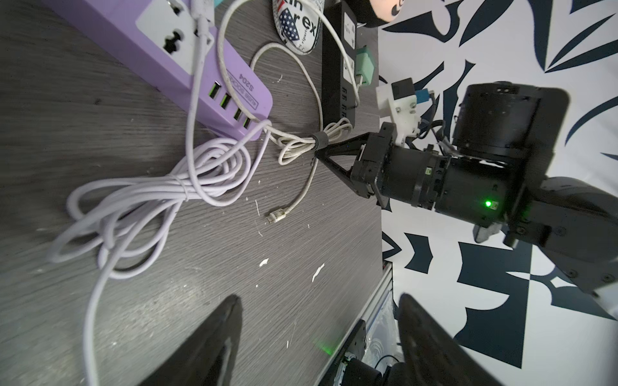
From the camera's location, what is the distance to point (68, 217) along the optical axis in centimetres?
11.7

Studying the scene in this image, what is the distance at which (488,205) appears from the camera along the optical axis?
0.599 feet

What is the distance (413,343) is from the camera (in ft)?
0.259

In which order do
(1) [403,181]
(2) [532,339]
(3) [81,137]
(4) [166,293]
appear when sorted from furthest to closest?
(2) [532,339]
(1) [403,181]
(4) [166,293]
(3) [81,137]

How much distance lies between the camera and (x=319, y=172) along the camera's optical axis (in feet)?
1.038

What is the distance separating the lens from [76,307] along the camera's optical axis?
12.0 cm

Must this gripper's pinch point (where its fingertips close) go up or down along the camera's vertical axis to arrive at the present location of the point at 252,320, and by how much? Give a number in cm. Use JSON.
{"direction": "down", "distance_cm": 8.0}

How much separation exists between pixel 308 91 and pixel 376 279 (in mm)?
450

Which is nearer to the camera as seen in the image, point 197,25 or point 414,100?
point 197,25

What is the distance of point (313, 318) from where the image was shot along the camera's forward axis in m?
0.314

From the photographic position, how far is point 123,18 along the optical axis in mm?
109

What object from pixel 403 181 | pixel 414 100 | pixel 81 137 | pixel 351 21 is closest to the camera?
pixel 81 137

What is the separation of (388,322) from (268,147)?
0.598 meters

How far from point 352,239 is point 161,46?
1.239 ft

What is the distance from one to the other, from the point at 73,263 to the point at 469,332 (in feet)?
2.390

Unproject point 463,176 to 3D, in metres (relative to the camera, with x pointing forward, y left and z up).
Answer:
(0.190, -0.130, 0.008)

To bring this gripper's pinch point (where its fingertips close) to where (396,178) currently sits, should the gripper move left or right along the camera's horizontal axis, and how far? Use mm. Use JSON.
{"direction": "right", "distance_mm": 82}

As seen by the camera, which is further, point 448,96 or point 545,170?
point 448,96

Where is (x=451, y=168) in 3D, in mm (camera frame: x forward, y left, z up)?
(195, -123, 14)

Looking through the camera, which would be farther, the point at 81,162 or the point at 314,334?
the point at 314,334

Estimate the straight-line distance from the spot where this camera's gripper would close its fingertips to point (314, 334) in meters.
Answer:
0.271

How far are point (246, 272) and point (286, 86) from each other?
7.74 inches

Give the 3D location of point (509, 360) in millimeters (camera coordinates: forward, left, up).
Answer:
(498, -449, -380)

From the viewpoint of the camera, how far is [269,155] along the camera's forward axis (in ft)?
0.770

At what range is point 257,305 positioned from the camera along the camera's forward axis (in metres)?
0.227

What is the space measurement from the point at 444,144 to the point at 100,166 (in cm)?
27.8

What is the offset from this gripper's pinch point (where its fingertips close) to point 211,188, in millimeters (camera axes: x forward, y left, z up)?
(67, 77, 48)
